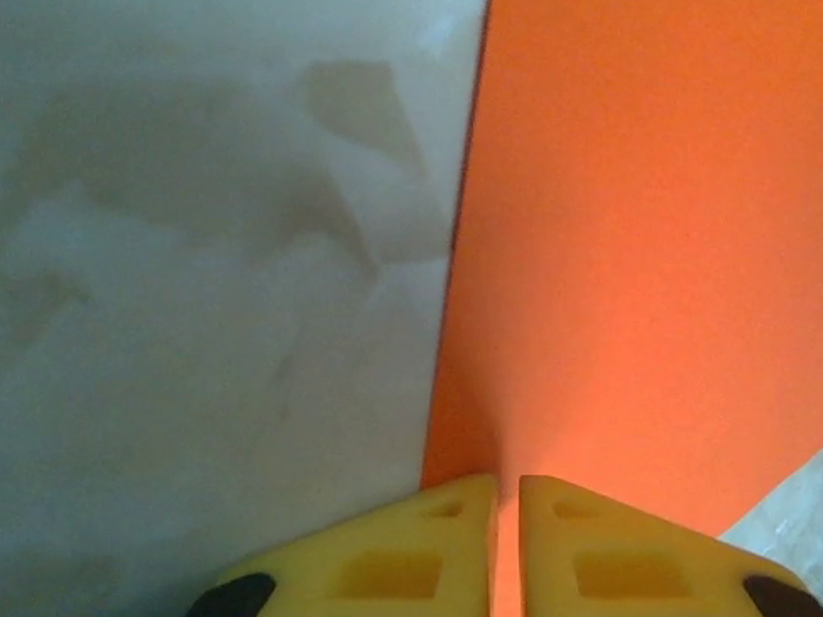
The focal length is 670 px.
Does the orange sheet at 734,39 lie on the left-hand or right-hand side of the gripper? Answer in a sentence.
With the gripper as reference, the orange sheet at 734,39 sits to the right.
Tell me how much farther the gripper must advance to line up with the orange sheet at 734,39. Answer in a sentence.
The forward offset of the orange sheet at 734,39 from the gripper's fingertips along the tool axis is 0.03 metres.
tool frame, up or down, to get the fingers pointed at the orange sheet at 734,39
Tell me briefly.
Shift up.
